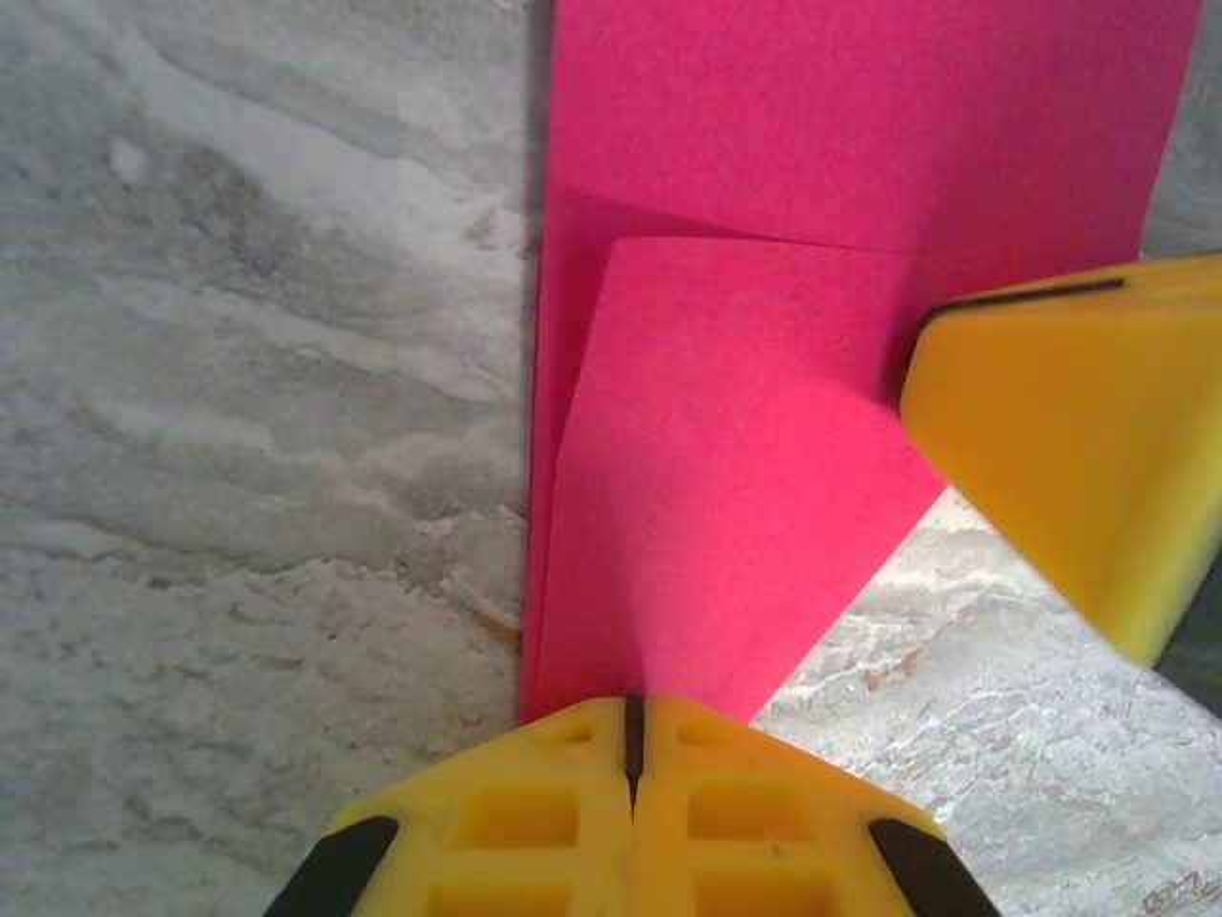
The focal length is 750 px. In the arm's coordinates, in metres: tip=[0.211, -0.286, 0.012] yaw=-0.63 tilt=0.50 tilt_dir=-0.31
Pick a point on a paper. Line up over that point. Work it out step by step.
Paper: at (974, 142)
Going straight down, the gripper lands at: (625, 735)
Error right in the image: about 0.048 m
Error up in the image: about 0.071 m
Image right, in the arm's axes = (cos(yaw), sin(yaw)) = (cos(-0.63), sin(-0.63)) = (0.808, -0.589)
Image up, in the arm's axes = (-sin(yaw), cos(yaw)) = (0.589, 0.808)
Move = error right * image right + error up * image up = 0.048 * (0.808, -0.589) + 0.071 * (0.589, 0.808) = (0.081, 0.029) m
Goal = tip + move = (0.211, -0.286) + (0.081, 0.029) = (0.292, -0.257) m
Length of the move = sqrt(0.081^2 + 0.029^2) = 0.086 m
Already lined up (within 0.02 m)? 0.086 >= 0.02, so no
